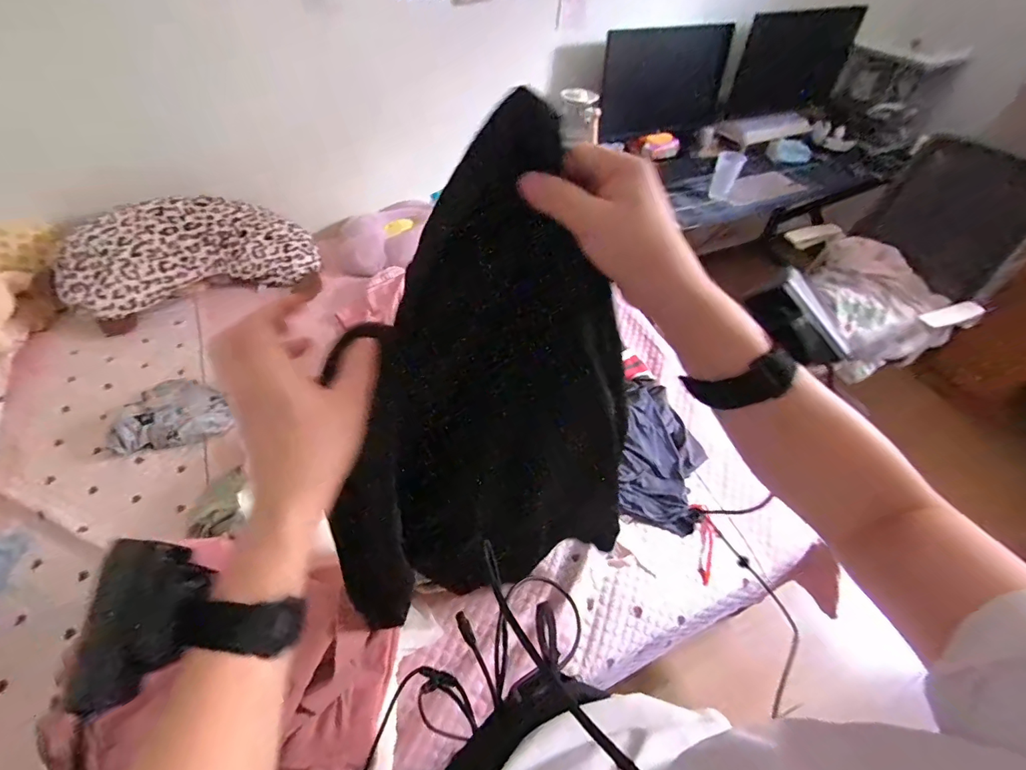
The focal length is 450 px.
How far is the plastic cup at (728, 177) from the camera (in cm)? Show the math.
Edges: (734, 151), (720, 200)
Physical span: about 17.9 cm
Apparent span = sqrt((734 - 720)^2 + (200 - 151)^2) = 51 px
Distance from the camera = focal length * physical span / apparent span = 450 * 17.9 / 51 = 157.9 cm
